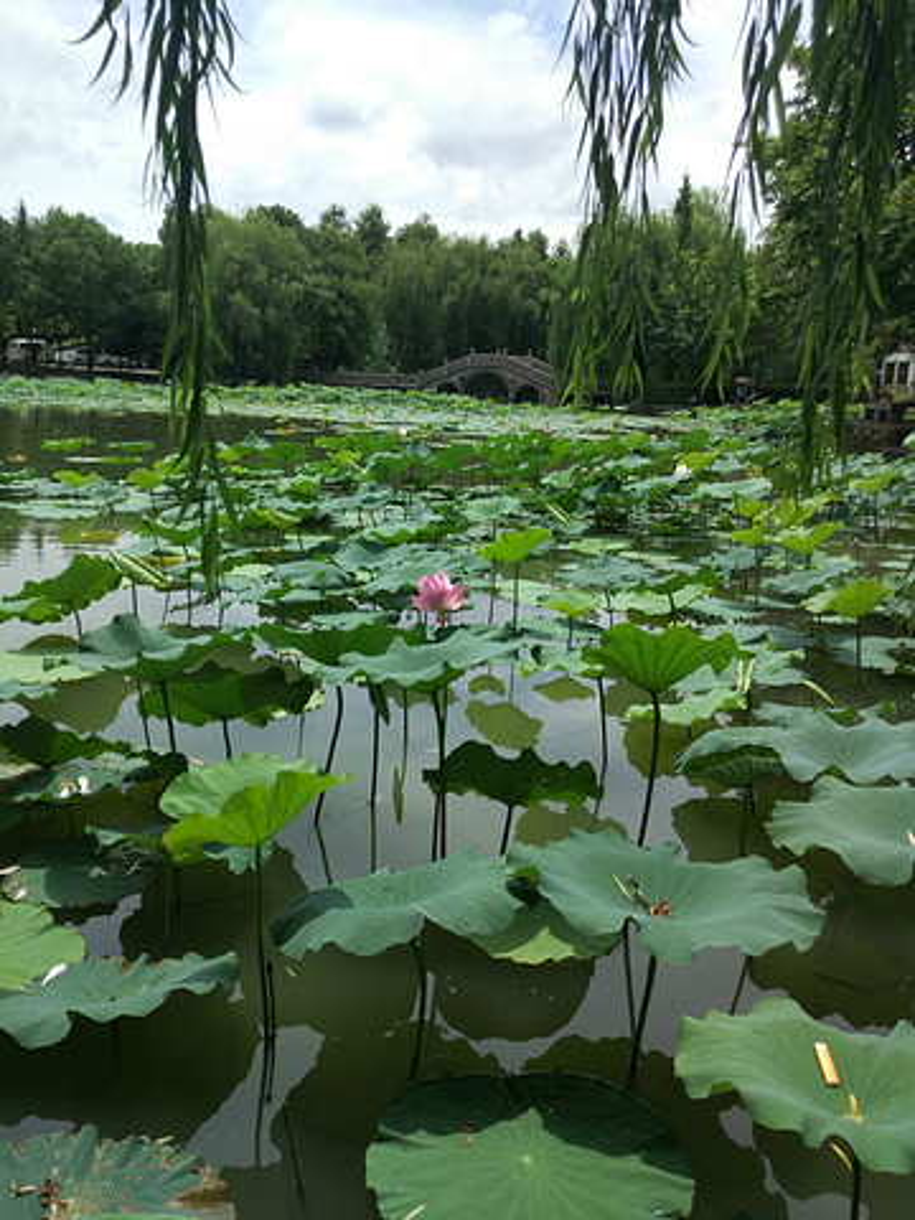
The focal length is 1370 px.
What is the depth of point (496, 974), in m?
2.348
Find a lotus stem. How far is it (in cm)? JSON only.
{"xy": [263, 956], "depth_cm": 221.9}
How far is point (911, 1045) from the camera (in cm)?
180.1
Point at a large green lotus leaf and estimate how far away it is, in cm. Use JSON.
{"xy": [672, 895], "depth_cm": 213.0}
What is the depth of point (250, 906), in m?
2.544
